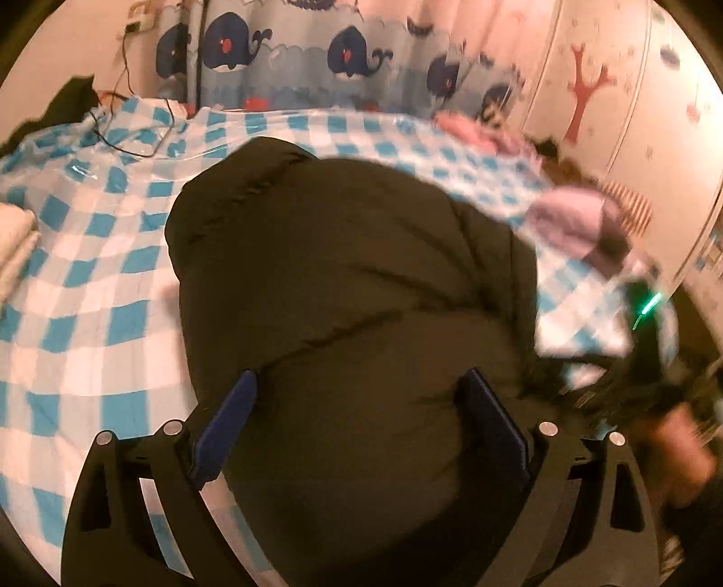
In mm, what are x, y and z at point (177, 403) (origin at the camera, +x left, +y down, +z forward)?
(160, 95, 197)

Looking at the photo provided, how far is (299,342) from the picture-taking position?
0.383ft

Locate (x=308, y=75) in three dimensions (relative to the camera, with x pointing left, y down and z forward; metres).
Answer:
(0.179, -0.784, 0.760)

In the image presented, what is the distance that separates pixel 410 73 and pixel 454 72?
0.786ft

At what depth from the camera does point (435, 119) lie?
986mm

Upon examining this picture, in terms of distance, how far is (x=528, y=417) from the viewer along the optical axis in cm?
7.5

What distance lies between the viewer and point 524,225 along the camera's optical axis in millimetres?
595

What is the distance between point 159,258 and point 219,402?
1.115 ft

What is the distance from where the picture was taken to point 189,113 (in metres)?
0.679

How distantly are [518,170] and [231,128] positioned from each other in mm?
1000

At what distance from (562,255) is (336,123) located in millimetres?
705

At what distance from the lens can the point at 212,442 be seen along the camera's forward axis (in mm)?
68

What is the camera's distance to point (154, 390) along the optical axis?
0.197 m

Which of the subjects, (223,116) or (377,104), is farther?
(377,104)

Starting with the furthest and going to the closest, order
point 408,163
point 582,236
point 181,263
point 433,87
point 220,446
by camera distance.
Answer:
point 433,87 → point 408,163 → point 582,236 → point 181,263 → point 220,446

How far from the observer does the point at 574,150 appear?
107.8 cm

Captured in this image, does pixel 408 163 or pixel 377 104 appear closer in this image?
pixel 408 163
